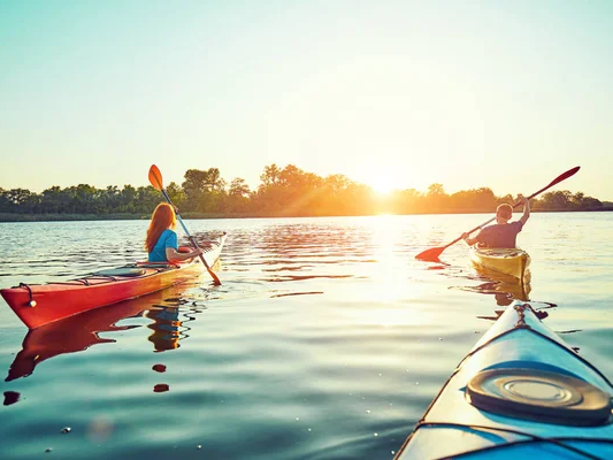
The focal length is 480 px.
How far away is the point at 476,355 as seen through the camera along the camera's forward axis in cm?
319

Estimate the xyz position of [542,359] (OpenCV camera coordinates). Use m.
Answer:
(1.39, 0.76, 2.84)

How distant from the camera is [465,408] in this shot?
245cm

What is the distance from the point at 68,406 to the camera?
150 inches

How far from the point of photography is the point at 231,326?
6.48 metres

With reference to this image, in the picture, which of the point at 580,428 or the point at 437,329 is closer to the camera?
the point at 580,428

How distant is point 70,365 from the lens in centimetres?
490

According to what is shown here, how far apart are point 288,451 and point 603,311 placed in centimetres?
597

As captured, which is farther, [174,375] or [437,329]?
[437,329]

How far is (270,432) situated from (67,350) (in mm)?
3326

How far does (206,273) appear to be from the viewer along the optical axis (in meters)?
11.9

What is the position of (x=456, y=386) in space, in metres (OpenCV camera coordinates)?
(0.87, 0.91, 2.79)

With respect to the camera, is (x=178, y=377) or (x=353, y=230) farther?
(x=353, y=230)

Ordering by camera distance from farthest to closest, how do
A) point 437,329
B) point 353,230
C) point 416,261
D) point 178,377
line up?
point 353,230 → point 416,261 → point 437,329 → point 178,377

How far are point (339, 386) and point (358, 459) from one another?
1215mm

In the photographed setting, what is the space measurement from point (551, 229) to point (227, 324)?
30371mm

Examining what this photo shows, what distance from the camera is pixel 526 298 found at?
8.13m

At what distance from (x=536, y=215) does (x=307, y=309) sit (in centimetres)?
7662

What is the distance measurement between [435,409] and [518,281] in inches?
315

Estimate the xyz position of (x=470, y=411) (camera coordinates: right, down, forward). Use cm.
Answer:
(82, 91, 241)

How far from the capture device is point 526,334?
10.9ft

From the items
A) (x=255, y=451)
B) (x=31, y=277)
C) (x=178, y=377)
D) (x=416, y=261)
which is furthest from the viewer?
(x=416, y=261)

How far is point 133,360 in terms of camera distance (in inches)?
197
